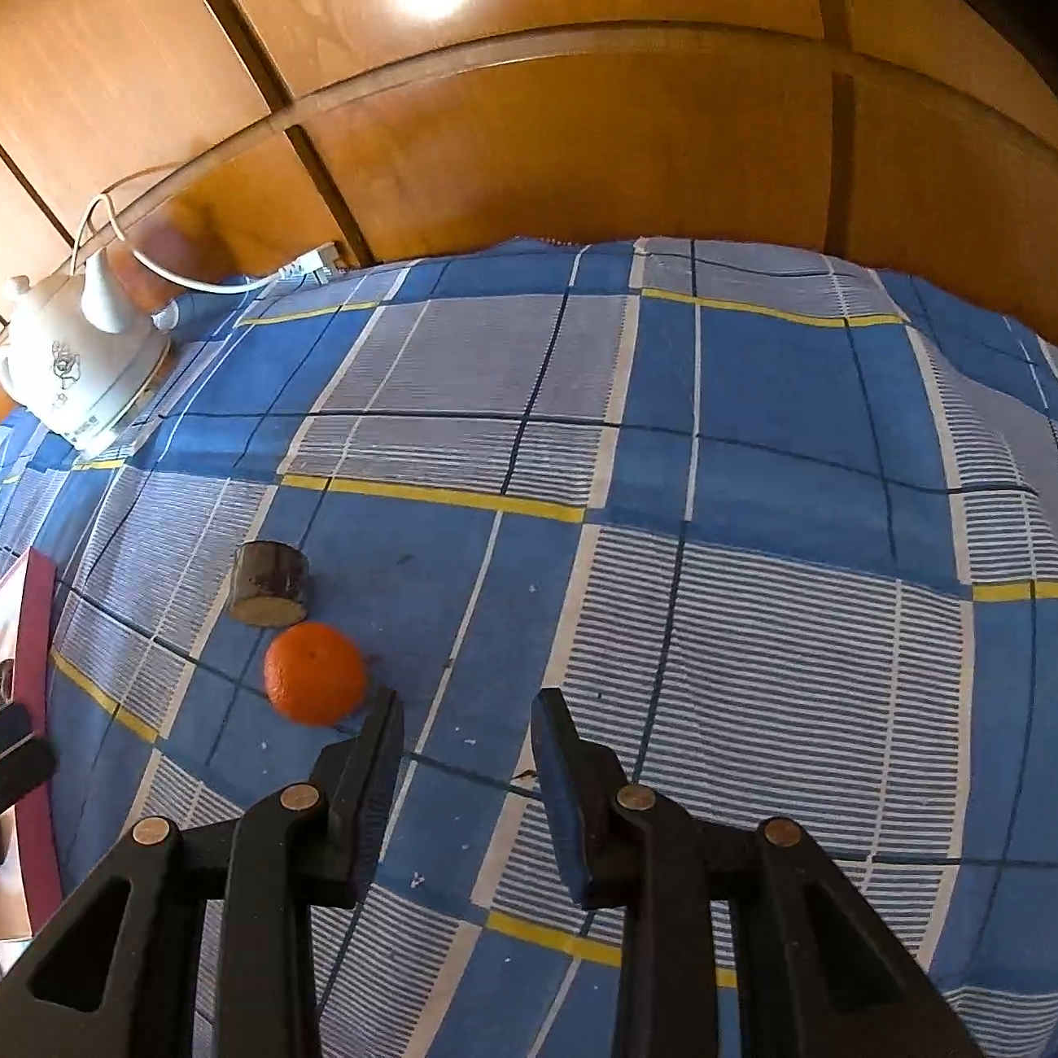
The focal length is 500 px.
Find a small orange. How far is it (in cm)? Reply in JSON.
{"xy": [316, 677], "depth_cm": 16.7}
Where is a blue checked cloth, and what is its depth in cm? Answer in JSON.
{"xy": [800, 519], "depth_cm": 16.7}
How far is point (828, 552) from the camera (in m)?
0.158
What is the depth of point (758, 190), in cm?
21.8
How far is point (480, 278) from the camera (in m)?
0.294
